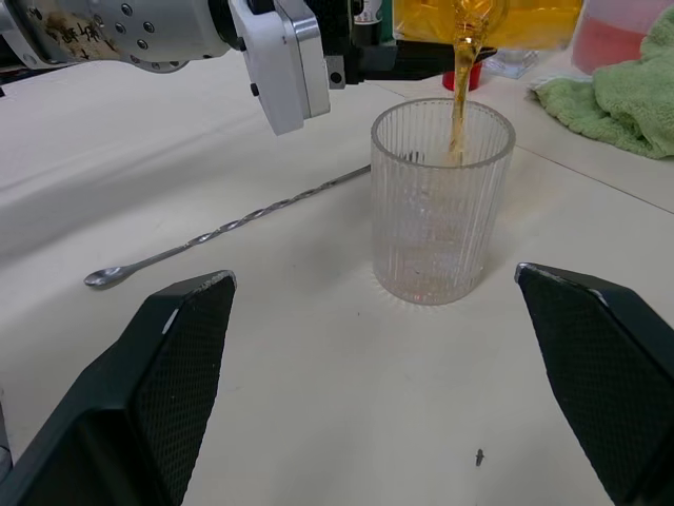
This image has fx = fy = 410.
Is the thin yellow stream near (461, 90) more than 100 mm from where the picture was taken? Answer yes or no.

yes

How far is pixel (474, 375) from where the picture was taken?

207 mm

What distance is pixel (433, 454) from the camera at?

181 mm

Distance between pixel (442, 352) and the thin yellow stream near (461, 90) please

135 mm

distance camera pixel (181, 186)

336 mm

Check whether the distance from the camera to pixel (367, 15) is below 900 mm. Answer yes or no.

yes

